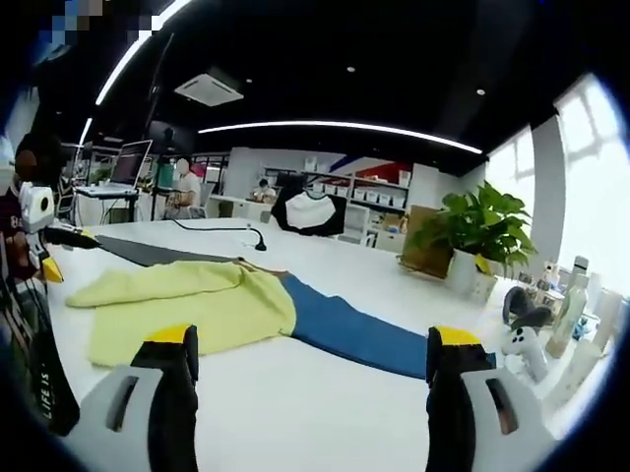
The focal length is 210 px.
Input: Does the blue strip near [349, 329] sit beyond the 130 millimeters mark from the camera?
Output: yes
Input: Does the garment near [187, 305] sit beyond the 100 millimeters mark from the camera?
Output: yes
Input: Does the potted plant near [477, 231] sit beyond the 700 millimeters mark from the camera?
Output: no
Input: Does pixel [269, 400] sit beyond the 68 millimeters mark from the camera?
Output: yes
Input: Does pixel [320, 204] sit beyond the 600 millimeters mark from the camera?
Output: yes
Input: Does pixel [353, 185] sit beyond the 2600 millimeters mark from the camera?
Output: yes
